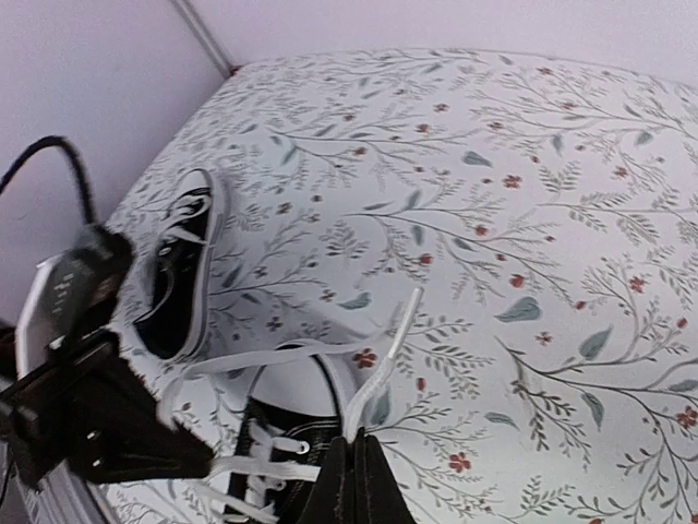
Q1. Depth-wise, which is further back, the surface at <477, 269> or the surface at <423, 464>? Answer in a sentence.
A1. The surface at <477, 269> is farther.

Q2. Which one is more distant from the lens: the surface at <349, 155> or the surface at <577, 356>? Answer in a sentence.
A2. The surface at <349, 155> is deeper.

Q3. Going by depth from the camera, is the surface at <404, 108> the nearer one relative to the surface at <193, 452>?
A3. No.

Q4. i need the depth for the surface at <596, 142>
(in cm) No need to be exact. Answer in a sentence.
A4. I'd estimate 30cm.

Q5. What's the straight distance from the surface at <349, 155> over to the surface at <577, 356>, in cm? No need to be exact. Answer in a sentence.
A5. They're about 31cm apart.

